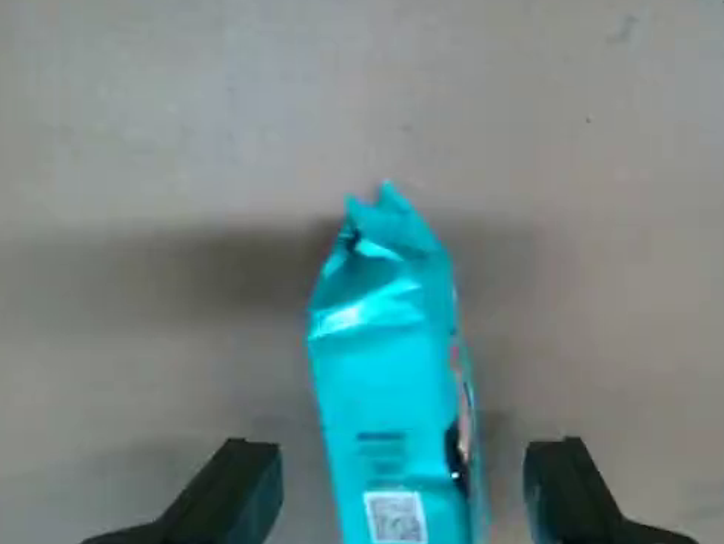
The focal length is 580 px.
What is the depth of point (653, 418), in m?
0.211
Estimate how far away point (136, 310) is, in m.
0.163
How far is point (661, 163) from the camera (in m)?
0.197
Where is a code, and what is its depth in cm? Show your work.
Pixel: (396, 516)
Opposite edges: (367, 518), (425, 518)
Apparent size = 425 − 367 = 58 px
Real size ≈ 1.5 cm
Distance from the camera = focal length × real size / apparent size = 580 × 1.5 / 58 = 15.0 cm
